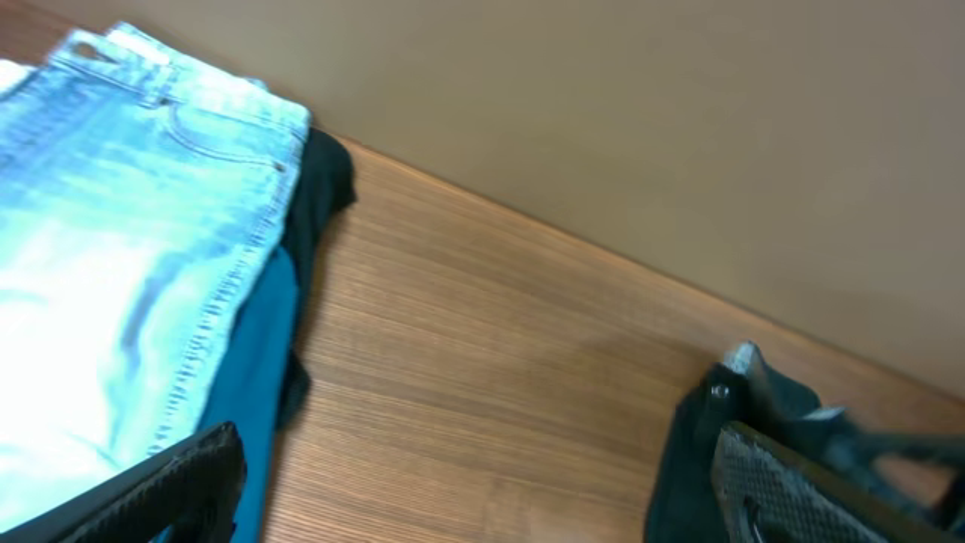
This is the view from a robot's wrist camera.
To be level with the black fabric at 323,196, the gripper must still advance 351 mm.
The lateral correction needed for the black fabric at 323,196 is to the left.
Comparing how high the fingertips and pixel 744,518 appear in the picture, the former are higher.
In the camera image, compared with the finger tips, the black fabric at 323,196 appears higher.
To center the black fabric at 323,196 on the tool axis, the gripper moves 143 mm left and 59 mm down.
